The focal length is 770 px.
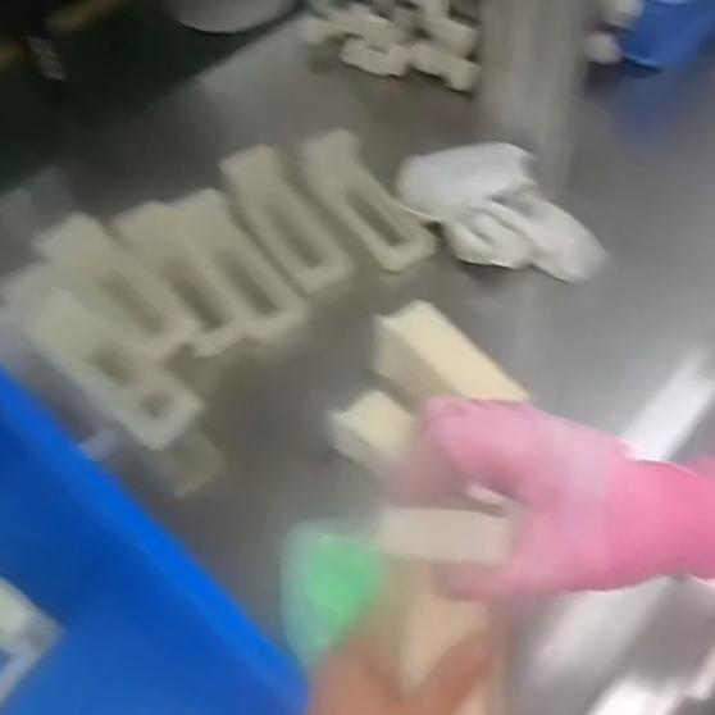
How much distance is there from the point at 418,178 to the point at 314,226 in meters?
0.112

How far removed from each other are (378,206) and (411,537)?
52.4 cm

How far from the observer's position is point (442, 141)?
94.8 centimetres

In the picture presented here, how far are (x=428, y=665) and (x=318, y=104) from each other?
80.4 centimetres

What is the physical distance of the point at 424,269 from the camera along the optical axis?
0.751 m

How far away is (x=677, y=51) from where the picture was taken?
91.3 centimetres

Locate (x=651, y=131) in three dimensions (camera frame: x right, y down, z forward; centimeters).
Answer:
(38.4, -29.6, 100.2)

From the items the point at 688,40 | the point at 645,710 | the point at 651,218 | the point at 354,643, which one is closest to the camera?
the point at 354,643

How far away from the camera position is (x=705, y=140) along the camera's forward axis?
1.032 meters

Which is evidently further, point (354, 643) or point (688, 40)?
point (688, 40)

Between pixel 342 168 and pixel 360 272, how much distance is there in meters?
0.129

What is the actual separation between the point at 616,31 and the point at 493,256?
1.208 feet

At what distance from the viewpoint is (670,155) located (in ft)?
3.420

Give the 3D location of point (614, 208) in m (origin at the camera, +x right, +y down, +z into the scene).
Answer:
(0.368, -0.214, 1.099)

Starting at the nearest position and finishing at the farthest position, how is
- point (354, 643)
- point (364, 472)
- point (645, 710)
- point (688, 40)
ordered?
point (354, 643)
point (645, 710)
point (364, 472)
point (688, 40)

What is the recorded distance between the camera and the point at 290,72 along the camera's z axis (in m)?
0.975

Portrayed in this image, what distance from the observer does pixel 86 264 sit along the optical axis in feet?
2.331

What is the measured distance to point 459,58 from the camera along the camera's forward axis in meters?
0.884

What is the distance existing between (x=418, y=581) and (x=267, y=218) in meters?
0.518

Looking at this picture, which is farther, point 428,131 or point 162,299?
point 428,131

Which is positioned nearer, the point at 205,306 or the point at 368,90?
the point at 205,306

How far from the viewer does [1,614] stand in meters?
0.511

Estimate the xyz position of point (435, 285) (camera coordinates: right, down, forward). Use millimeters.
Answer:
(76, -71, 753)
